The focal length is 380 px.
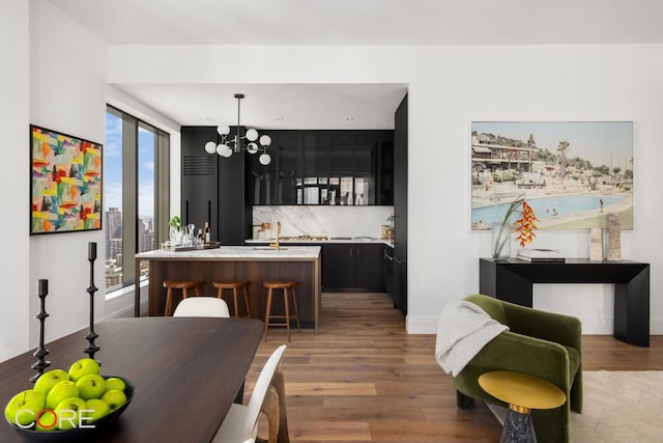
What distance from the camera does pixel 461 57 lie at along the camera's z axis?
415 cm

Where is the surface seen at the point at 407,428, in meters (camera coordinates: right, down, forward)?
(0.46, 1.26, 2.33)

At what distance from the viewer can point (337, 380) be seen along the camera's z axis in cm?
302

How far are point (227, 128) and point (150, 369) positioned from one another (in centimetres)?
320

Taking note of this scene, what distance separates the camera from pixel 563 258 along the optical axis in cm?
382

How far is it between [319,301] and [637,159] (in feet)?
12.4

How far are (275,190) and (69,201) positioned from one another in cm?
343

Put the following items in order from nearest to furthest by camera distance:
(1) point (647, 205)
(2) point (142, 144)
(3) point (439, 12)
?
(3) point (439, 12)
(1) point (647, 205)
(2) point (142, 144)

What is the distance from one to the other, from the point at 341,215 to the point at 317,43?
3.41m

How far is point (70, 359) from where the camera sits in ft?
4.99

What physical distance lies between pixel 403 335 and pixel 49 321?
11.0 ft

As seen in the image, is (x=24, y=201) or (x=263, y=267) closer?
(x=24, y=201)

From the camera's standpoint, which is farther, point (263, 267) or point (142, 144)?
point (142, 144)

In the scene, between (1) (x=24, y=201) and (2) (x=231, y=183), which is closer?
(1) (x=24, y=201)

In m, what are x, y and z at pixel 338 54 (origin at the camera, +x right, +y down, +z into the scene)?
(0.07, -1.80, 4.14)

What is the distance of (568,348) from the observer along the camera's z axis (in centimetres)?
247

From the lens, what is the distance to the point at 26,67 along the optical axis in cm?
285

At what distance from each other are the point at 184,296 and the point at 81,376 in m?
3.24

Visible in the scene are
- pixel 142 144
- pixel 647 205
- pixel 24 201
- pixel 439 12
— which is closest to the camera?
pixel 24 201

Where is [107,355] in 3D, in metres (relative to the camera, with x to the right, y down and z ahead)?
(-0.92, 0.55, 1.57)

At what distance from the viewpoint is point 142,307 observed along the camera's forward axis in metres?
5.13

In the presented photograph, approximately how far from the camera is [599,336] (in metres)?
4.11

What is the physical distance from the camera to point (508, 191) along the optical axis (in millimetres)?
4133
